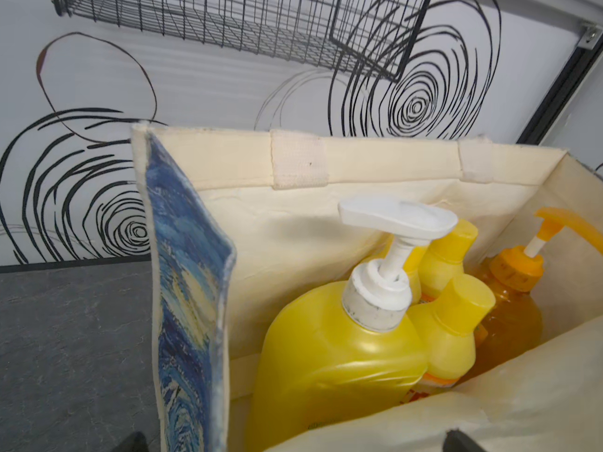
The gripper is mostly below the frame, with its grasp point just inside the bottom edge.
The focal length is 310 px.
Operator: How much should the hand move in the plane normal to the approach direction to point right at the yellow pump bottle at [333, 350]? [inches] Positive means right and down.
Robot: [0.8, 1.1]
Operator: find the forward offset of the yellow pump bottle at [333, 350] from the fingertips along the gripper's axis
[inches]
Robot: 2.8
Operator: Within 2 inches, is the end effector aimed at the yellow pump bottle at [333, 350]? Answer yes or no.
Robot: Yes
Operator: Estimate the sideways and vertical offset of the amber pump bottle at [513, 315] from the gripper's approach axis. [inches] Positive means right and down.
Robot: [7.5, 2.8]
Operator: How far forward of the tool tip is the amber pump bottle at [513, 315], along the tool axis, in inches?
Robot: 6.3
